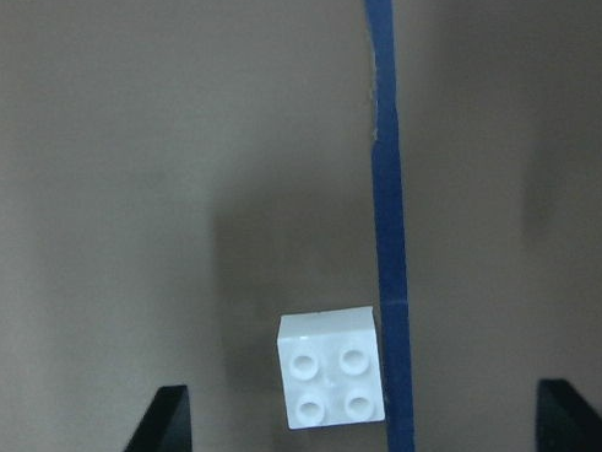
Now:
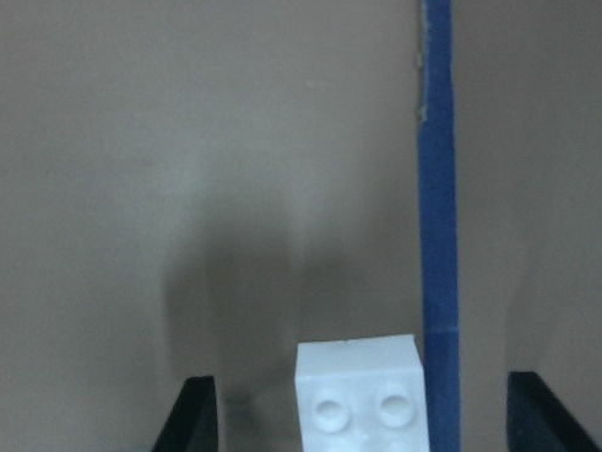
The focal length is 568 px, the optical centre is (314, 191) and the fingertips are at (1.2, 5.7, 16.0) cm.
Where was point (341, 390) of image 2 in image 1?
[313, 348]
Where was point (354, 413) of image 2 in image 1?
[323, 365]
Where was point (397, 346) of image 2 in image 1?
[358, 315]
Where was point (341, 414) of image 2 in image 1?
[313, 366]
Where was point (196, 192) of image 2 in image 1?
[200, 198]
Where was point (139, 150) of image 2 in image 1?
[154, 167]
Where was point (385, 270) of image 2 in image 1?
[349, 256]
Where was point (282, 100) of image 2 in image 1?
[266, 126]
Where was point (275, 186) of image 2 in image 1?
[261, 191]
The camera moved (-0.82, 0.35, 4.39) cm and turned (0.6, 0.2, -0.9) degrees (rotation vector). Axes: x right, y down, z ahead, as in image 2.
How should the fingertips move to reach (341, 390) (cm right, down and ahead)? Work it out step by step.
In image 1: (313, 348)
Lens distortion: small
With the camera's turn undone = (313, 348) rotated by (-0.6, -0.2, 0.9) degrees = (308, 354)
Disparity in y = 354 − 390 = -36 px
Pixels from centre = 354 − 191 = 163 px
Depth = (focal length × move down − pixels from centre × move ahead) / disparity = (568 × 0.35 − 163 × 4.39) / (-36) = (198.8 − 715.57) / (-36) = -516.77 / (-36) = 14.4 cm
Right of the camera = (x − centre x) × depth / focal length = (341 − 314) × 14.4 / 568 = 0.7 cm
Down from the camera = (y − centre y) × depth / focal length = (390 − 191) × 14.4 / 568 = 5.0 cm
Offset = (right, down, depth) − fingertips = (0.7, 5.0, 14.4) − (1.2, 5.7, 16.0) = (-0.5, -0.7, -1.6) cm
Between the fingers? yes
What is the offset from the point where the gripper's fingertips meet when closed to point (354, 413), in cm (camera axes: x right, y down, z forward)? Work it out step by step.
In image 1: (323, 365)
Lens distortion: small
With the camera's turn undone = (323, 365) rotated by (-0.6, -0.2, 0.9) degrees = (318, 372)
Disparity in y = 372 − 413 = -41 px
Pixels from centre = 372 − 191 = 181 px
Depth = (focal length × move down − pixels from centre × move ahead) / disparity = (568 × 0.35 − 181 × 4.39) / (-41) = (198.8 − 794.59) / (-41) = -595.79 / (-41) = 14.5 cm
Right of the camera = (x − centre x) × depth / focal length = (354 − 314) × 14.5 / 568 = 1.0 cm
Down from the camera = (y − centre y) × depth / focal length = (413 − 191) × 14.5 / 568 = 5.7 cm
Offset = (right, down, depth) − fingertips = (1.0, 5.7, 14.5) − (1.2, 5.7, 16.0) = (-0.2, 0.0, -1.5) cm
Between the fingers? yes
